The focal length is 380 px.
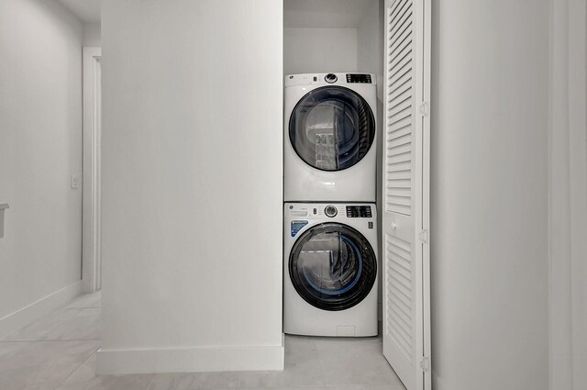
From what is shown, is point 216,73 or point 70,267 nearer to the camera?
point 216,73

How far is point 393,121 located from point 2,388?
2.40 m

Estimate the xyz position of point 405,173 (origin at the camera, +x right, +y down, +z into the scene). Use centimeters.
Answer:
(55, -10, 188)

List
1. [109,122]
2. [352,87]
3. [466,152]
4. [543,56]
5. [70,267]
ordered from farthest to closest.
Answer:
[70,267] > [352,87] > [109,122] > [466,152] > [543,56]

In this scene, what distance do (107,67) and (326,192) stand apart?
4.79 feet

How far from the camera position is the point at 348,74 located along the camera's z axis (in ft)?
8.33

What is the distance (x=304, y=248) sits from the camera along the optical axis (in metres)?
2.51

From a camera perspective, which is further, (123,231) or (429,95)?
(123,231)

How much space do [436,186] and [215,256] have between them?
1179 mm

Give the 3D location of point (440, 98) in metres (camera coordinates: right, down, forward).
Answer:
(0.64, -0.42, 1.67)

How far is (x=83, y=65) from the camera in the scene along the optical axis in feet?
11.6

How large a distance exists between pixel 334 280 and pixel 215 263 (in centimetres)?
84

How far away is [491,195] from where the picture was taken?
1311mm

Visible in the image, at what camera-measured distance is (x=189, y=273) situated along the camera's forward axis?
2068 millimetres

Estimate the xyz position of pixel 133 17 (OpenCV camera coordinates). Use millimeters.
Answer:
(-842, -931, 2016)

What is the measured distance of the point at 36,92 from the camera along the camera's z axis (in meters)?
2.91

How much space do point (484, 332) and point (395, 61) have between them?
140 centimetres

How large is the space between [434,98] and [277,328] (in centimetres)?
142

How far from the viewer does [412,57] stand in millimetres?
1763

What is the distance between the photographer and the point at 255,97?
207cm

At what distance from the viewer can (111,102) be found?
2021 mm

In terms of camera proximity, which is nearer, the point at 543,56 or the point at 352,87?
the point at 543,56

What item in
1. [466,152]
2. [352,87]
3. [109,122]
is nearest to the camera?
[466,152]
